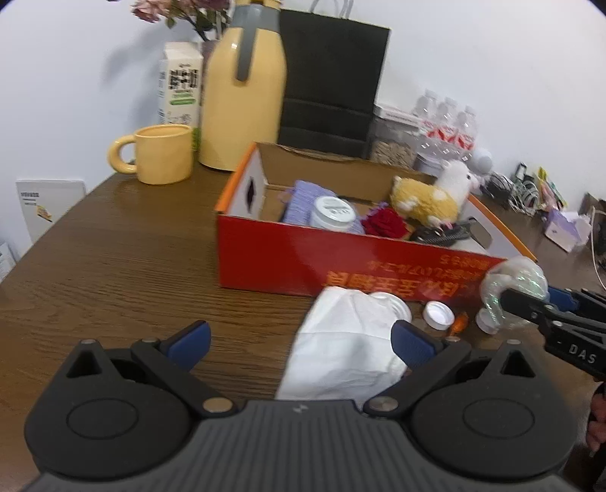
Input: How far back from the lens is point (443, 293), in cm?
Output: 24.5 cm
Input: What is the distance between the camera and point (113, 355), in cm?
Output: 7.8 cm
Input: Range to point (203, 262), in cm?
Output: 25.9 cm
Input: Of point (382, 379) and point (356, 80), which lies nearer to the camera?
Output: point (382, 379)
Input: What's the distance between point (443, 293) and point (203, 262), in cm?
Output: 23.2 cm
